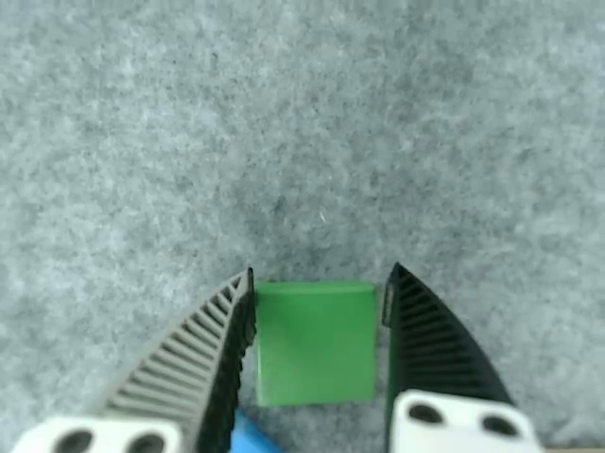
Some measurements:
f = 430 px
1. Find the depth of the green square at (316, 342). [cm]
12.7 cm.
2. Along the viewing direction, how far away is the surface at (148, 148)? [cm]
12.6 cm.
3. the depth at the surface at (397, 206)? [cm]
13.7 cm.
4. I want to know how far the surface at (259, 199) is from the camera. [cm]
13.1 cm.
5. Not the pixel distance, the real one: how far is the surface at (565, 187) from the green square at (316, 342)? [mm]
97 mm.
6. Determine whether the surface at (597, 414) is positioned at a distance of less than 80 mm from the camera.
No.
